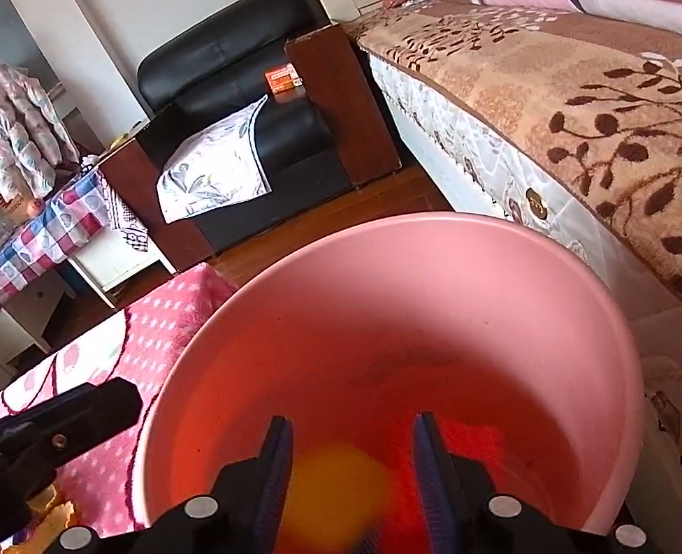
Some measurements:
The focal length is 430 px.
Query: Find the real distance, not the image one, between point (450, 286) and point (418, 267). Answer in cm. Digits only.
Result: 2.3
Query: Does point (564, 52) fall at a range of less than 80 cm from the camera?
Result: yes
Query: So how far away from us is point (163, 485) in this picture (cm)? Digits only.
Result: 17.4
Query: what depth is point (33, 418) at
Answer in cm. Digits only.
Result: 11.0
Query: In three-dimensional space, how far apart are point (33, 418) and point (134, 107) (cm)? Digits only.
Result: 203.5
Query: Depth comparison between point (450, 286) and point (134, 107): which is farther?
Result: point (134, 107)
